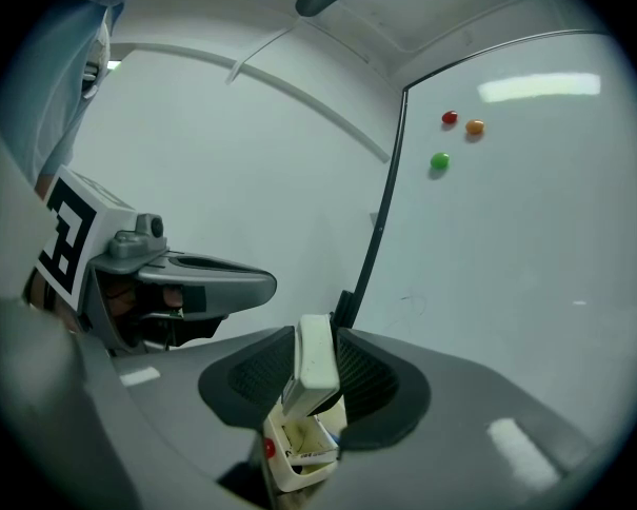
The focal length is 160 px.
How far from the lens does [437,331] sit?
0.134 meters

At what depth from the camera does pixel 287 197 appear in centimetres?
76.4

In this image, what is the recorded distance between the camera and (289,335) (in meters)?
0.103

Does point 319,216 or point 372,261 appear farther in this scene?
point 319,216

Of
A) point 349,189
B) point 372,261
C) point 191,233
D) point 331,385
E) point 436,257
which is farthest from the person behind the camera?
point 349,189

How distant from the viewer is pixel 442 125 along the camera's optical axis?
176 millimetres

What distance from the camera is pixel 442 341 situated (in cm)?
12.6

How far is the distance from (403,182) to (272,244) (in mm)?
636

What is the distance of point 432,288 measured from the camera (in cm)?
15.4

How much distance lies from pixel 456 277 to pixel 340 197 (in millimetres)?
827

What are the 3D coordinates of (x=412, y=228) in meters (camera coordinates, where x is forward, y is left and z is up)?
(0.197, -0.129, 0.037)

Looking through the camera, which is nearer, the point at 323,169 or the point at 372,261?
the point at 372,261

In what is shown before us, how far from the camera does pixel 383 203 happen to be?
0.835 ft

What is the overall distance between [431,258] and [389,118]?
140.2cm

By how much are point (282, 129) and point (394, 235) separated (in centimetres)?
88.7

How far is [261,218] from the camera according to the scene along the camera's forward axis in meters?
0.721

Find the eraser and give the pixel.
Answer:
(314, 349)

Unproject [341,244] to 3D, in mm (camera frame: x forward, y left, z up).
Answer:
(895, -132, 57)
